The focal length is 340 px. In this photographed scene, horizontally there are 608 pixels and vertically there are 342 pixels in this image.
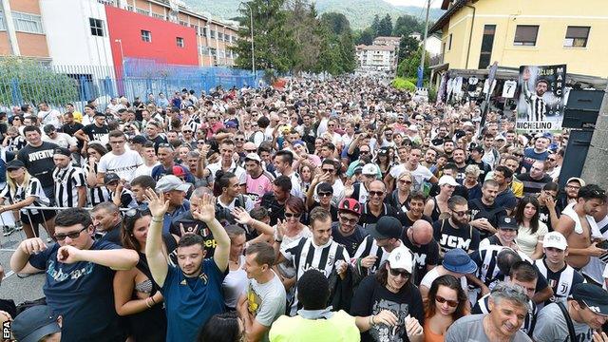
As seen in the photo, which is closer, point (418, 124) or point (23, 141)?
point (23, 141)

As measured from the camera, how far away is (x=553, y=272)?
334 centimetres

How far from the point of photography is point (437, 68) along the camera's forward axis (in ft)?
112

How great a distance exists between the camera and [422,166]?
6215 mm

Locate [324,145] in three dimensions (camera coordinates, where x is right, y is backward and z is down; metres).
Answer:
(0.42, -6.94, -0.52)

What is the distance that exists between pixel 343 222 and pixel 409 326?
4.39 ft

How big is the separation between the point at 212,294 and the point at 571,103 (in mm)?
5638

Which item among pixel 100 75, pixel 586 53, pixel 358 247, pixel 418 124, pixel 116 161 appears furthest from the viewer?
pixel 586 53

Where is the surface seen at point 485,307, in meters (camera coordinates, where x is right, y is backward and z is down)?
(1.57, -2.92, 1.18)

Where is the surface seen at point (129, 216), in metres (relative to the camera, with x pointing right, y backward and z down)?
(-1.58, -3.07, 0.41)

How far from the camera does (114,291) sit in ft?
9.25

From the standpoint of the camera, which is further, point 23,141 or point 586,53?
point 586,53

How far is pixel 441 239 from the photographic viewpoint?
408 cm

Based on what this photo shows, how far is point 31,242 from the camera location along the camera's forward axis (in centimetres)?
275

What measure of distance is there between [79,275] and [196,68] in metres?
29.0

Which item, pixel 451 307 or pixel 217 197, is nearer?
pixel 451 307

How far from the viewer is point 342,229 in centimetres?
381

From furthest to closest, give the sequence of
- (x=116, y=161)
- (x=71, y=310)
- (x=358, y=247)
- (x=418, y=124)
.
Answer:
(x=418, y=124) → (x=116, y=161) → (x=358, y=247) → (x=71, y=310)

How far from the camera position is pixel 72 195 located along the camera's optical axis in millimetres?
5406

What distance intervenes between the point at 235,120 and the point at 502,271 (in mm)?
9139

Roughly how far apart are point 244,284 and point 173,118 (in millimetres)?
7644

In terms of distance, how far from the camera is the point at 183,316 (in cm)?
269

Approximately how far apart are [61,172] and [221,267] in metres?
4.06
